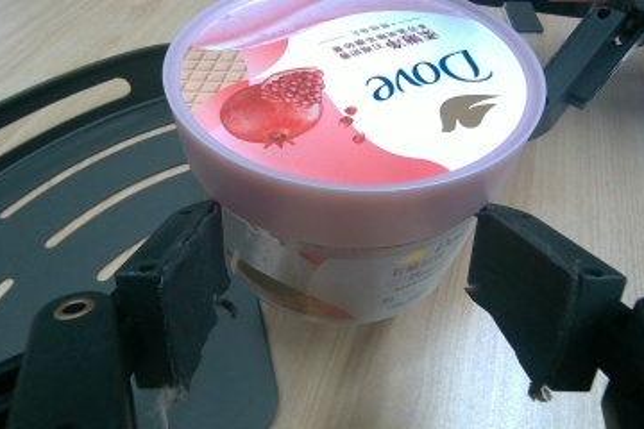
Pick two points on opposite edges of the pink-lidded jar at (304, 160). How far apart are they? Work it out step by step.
Physical size ≈ 6.7 cm
Edges: (190, 160), (514, 160)
Apparent size = 514 − 190 = 324 px
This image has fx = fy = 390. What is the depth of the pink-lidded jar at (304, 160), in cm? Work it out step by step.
Distance = focal length × physical size ÷ apparent size = 390 × 6.7 ÷ 324 = 8.1 cm
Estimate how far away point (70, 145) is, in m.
0.245
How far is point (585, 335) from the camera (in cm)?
6.4
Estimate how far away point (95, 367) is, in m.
0.054
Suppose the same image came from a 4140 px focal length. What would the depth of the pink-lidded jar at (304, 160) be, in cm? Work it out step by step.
Distance = focal length × physical size ÷ apparent size = 4140 × 6.7 ÷ 324 = 85.6 cm
